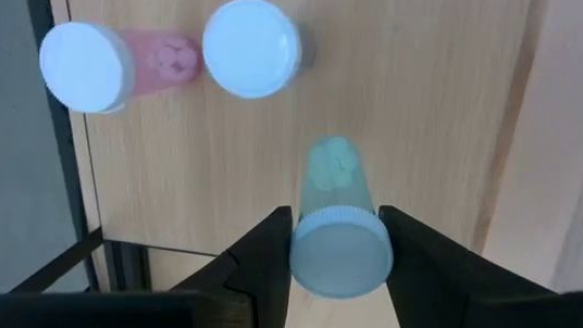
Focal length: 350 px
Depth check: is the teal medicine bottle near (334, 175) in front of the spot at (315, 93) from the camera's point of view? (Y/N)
Y.
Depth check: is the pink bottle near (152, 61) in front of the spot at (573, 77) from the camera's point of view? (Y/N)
Y.
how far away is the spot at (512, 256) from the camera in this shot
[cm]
Approx. 21 cm.
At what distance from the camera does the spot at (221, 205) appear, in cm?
Approx. 19 cm.
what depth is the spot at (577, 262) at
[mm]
Approx. 207 mm.
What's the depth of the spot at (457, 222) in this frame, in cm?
Approx. 17 cm.
